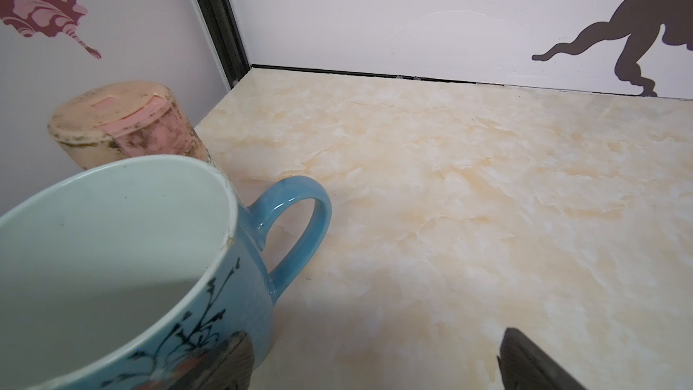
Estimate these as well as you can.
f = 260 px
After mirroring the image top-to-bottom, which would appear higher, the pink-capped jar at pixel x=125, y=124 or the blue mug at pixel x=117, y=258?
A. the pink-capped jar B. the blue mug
B.
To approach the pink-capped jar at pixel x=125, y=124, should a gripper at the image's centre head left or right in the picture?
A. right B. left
B.
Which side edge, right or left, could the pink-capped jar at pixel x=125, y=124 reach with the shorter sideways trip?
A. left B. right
A.
